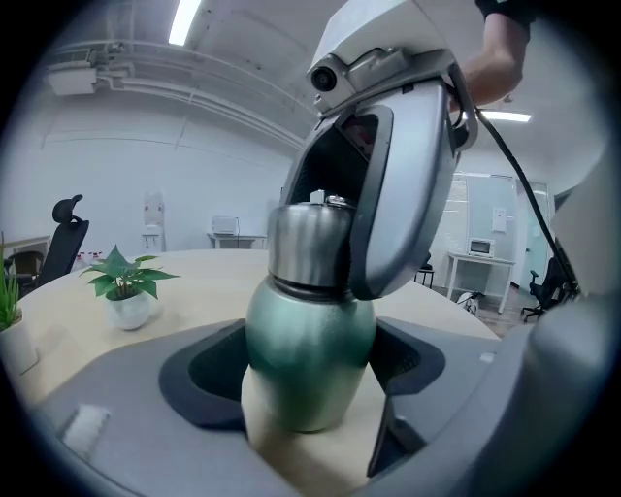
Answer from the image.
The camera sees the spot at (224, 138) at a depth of 1.97 metres.
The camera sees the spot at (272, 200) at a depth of 2.89 metres.
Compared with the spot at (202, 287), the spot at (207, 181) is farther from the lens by 1.68 metres.
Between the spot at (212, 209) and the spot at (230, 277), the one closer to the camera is the spot at (230, 277).
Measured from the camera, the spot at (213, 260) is 0.47 metres away.
